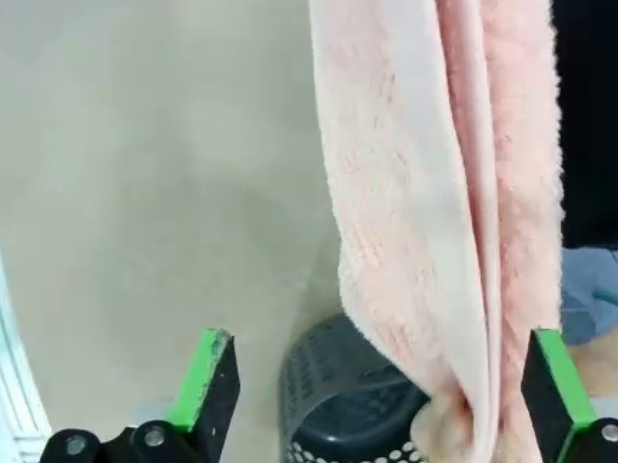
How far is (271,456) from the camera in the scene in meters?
0.637

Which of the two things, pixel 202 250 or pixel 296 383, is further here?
pixel 202 250

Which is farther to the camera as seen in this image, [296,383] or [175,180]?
[175,180]

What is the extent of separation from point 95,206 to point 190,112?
150 millimetres

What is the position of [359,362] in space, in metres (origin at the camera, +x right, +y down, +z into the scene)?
(0.041, 0.109, 0.421)

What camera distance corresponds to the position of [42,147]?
1.715 ft

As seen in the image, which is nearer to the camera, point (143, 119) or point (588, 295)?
point (143, 119)

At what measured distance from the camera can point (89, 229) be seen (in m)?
0.549

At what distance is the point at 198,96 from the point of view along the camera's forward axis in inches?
21.41

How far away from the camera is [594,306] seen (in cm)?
177.5

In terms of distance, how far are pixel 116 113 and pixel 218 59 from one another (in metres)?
0.126

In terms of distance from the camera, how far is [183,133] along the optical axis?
54.8 centimetres

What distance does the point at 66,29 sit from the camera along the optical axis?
50.3 cm

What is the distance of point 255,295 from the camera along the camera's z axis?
0.595 m

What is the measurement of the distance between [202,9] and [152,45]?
2.65 inches

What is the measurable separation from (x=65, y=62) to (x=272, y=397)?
0.464m

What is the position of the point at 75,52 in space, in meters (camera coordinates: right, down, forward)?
(-0.263, -0.193, 0.510)

